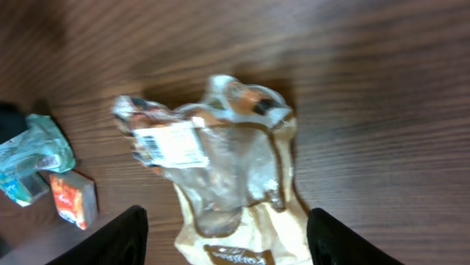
Prompt: Looking at the fingertips, which is closer: the packet near (72,187) or the white barcode label near (170,142)?
Response: white barcode label

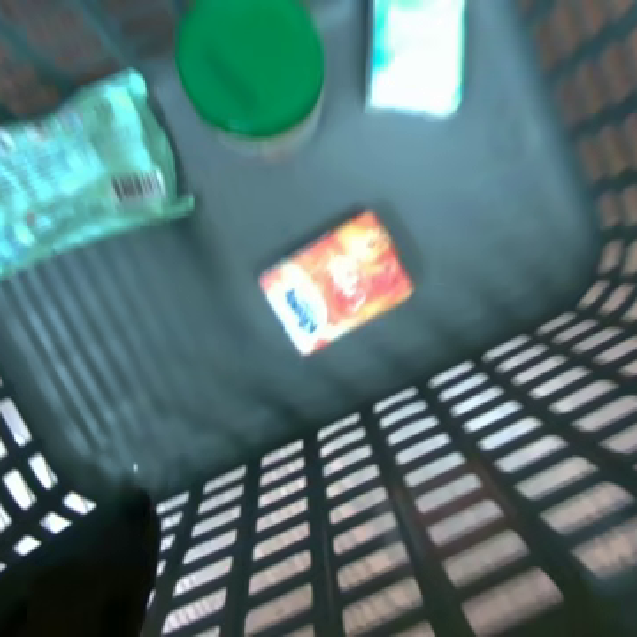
Prompt: Looking at the fingertips, which is closer: the jar lid or the white barcode label?
Response: jar lid

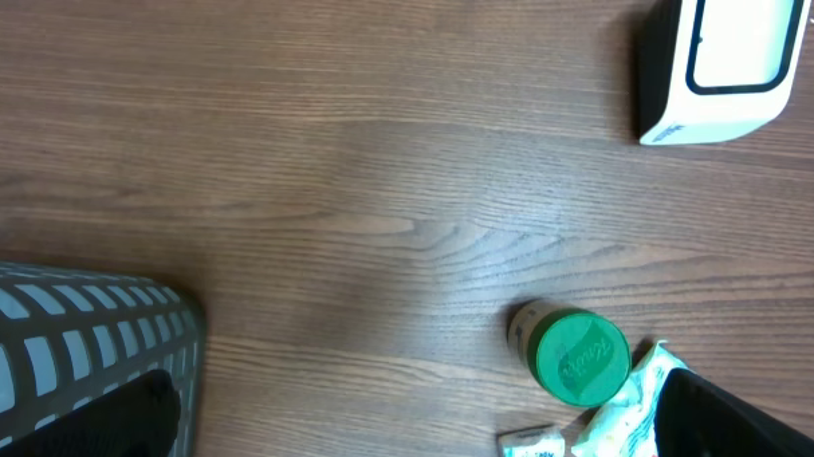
Prompt: Looking at the fingertips, which is closer: the grey basket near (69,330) or the packet near (530,446)?
Response: grey basket

